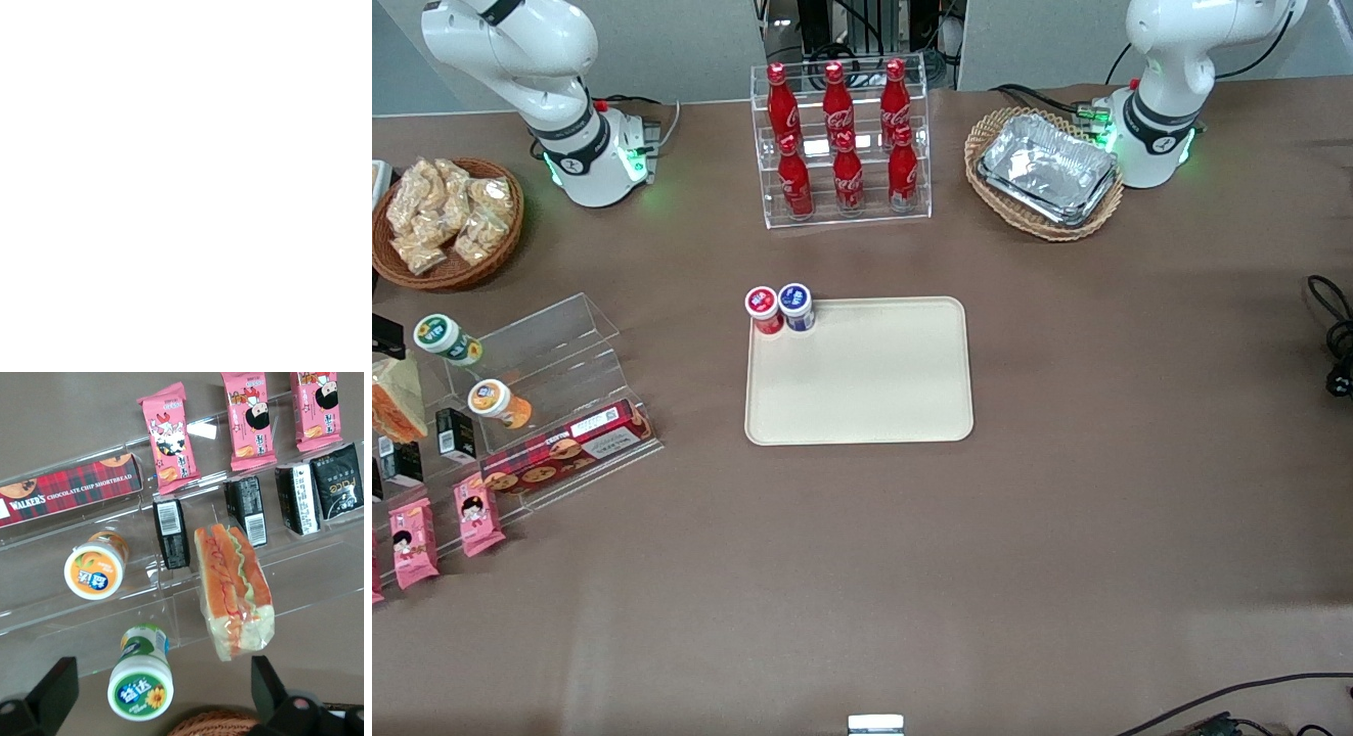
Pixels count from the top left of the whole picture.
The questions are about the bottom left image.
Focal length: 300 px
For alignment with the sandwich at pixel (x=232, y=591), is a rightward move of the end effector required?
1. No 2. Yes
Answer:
2
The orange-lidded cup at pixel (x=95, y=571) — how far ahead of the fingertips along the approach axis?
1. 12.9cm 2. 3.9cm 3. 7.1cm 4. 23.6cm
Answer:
1
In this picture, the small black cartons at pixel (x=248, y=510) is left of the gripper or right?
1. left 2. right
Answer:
2
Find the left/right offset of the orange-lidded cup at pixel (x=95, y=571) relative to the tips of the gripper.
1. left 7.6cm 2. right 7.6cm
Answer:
1
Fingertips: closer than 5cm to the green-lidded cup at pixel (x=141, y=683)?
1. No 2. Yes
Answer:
1
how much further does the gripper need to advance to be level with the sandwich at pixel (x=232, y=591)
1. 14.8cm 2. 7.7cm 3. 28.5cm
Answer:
2
